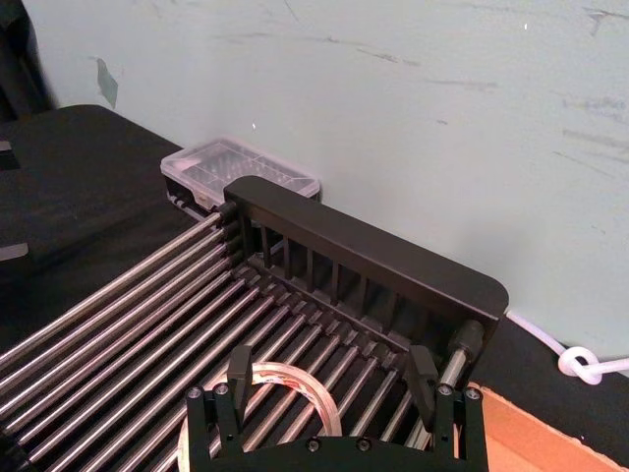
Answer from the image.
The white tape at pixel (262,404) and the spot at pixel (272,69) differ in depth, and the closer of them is the white tape at pixel (262,404).
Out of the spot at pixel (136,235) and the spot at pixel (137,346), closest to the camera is the spot at pixel (137,346).
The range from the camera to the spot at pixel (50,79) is 0.784 m.
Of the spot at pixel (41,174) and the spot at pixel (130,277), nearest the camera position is the spot at pixel (130,277).
